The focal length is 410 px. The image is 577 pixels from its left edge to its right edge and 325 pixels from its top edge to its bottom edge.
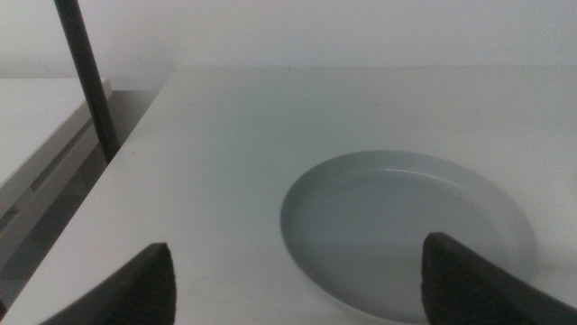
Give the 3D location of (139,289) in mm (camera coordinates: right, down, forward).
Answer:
(-35, 28, 93)

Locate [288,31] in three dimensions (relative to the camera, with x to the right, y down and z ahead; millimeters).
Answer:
(-7, -187, 574)

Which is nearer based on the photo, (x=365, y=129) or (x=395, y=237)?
(x=395, y=237)

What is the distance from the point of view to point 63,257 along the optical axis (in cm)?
30.9

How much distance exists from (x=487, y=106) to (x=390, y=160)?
0.638 ft

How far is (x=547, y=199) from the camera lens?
0.350 metres

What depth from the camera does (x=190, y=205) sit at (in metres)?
0.356

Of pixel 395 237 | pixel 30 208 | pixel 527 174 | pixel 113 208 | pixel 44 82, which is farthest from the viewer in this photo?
pixel 44 82

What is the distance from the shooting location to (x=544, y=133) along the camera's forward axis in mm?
438

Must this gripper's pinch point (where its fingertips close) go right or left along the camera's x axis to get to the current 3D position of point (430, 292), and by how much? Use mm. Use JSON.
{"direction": "right", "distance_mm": 34}

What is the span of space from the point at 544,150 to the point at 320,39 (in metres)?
0.317

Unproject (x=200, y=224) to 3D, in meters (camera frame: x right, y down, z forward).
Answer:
(-0.076, 0.049, 0.336)

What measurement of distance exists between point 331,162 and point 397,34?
0.939 ft

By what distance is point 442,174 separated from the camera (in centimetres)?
36.5

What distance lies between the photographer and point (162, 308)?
10.7 cm

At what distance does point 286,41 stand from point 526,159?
34.5 cm

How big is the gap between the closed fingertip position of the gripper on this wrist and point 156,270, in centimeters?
4.1

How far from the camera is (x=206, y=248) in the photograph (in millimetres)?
313

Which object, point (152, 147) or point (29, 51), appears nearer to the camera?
point (152, 147)

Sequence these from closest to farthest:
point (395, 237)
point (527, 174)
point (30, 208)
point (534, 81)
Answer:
1. point (395, 237)
2. point (527, 174)
3. point (30, 208)
4. point (534, 81)

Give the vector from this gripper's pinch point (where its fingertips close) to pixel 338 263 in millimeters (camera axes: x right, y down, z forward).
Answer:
(29, 43, 177)

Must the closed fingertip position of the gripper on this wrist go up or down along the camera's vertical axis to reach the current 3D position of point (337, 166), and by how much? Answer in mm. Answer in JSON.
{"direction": "up", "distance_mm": 27}

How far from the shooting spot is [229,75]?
60.1 cm

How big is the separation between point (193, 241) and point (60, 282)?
0.308 feet

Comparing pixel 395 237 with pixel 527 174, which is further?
pixel 527 174

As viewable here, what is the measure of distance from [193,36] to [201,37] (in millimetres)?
12

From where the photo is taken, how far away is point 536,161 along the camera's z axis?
1.302 feet
